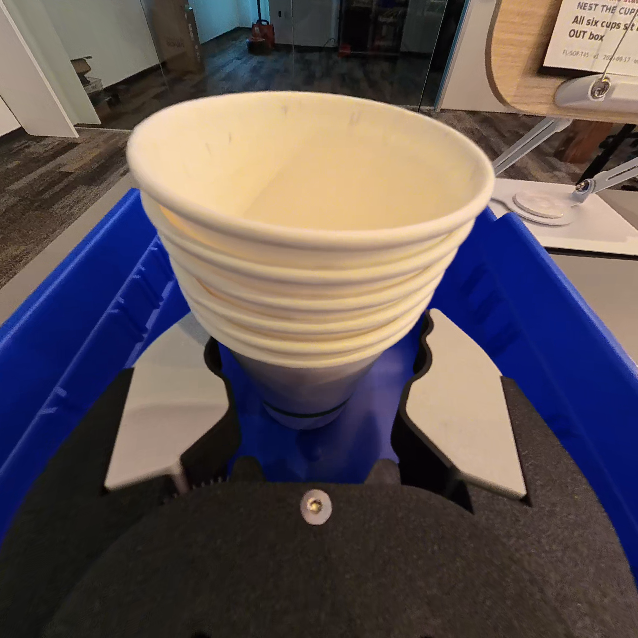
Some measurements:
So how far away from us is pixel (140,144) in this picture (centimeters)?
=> about 6.1 cm
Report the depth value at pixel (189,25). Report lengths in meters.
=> about 3.496 m
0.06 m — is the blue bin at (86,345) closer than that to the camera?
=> no
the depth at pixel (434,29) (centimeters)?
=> about 363.9 cm
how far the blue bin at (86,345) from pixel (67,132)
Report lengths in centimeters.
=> about 322.9 cm
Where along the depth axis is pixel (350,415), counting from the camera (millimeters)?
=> about 174 mm
